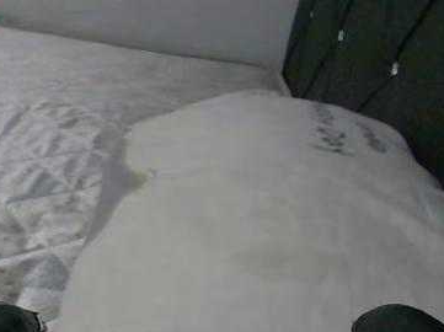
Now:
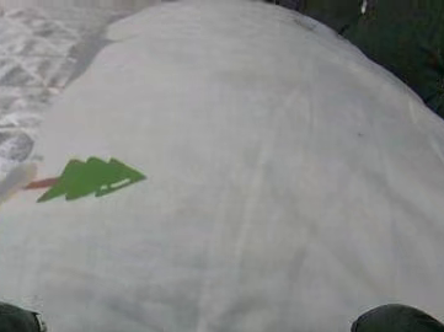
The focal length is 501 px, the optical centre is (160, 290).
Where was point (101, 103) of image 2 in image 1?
[120, 292]
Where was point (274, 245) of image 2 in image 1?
out of view
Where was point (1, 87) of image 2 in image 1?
[29, 201]
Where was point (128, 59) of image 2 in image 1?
[146, 221]
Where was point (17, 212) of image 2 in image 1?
out of view
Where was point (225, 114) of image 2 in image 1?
[254, 321]
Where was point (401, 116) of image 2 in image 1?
out of view
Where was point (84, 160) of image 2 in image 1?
out of view
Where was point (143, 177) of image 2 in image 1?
out of view
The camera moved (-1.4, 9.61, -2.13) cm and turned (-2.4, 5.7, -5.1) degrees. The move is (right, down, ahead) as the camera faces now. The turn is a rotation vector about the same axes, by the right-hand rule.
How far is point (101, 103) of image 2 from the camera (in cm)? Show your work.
In image 1: (120, 292)
Lens distortion: small
Corrected for the turn = (120, 292) rotated by (2.4, -5.7, 5.1) degrees = (70, 265)
Shift in y = 265 - 103 = 162 px
Pixels from centre = 265 - 290 = -25 px
Depth = (focal length * move down - pixels from centre * move ahead) / shift = (501 * 9.61 - (-25) * (-2.13)) / 162 = (4814.61 - 53.25) / 162 = 4761.36 / 162 = 29.4 cm
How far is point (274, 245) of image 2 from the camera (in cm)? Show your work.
In image 1: out of view, so can't triangulate
Depth ~ 19.9 cm
